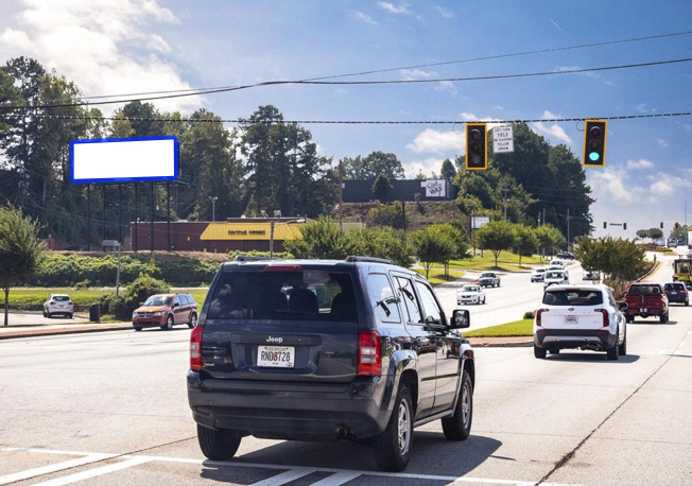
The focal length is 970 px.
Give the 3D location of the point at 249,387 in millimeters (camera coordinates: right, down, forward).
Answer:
(-834, 1257, 8430)

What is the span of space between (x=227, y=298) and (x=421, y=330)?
2.06 metres

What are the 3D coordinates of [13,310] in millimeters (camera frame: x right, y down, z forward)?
(-25029, 5070, 73062)

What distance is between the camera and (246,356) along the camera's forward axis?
28.0ft

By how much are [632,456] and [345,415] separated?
135 inches

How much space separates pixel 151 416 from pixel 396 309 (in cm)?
485

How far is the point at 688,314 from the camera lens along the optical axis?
178 ft

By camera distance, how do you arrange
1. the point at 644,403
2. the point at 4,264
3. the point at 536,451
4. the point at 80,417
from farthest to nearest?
1. the point at 4,264
2. the point at 644,403
3. the point at 80,417
4. the point at 536,451

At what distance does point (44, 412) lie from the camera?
12867 millimetres

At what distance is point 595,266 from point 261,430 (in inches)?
2509

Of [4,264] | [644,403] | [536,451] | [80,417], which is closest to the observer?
[536,451]

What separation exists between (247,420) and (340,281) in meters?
1.45

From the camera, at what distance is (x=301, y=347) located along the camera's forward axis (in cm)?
840

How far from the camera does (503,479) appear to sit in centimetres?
857

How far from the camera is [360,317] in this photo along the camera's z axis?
8336 millimetres

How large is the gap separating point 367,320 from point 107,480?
102 inches

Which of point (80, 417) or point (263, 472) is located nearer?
point (263, 472)

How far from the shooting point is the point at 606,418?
42.4 feet

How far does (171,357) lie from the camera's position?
24.5 meters

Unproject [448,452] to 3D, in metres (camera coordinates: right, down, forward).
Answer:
(1.07, 2.18, 10.12)

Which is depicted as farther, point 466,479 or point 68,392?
point 68,392

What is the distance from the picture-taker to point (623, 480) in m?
8.57

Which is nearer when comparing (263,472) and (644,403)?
(263,472)
